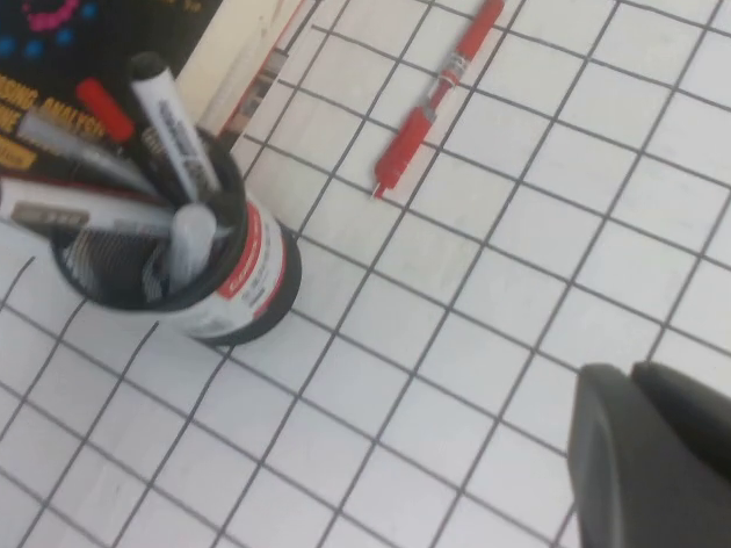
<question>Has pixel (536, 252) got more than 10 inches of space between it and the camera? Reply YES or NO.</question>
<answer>YES</answer>
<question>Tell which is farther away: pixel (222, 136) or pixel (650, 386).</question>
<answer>pixel (222, 136)</answer>
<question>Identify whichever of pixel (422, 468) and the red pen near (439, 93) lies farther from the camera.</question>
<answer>the red pen near (439, 93)</answer>
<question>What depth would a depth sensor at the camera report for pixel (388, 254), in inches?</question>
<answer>15.0 inches</answer>
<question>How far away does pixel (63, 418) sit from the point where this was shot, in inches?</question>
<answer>15.5 inches</answer>
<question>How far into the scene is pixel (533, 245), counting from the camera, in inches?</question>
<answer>14.4 inches</answer>
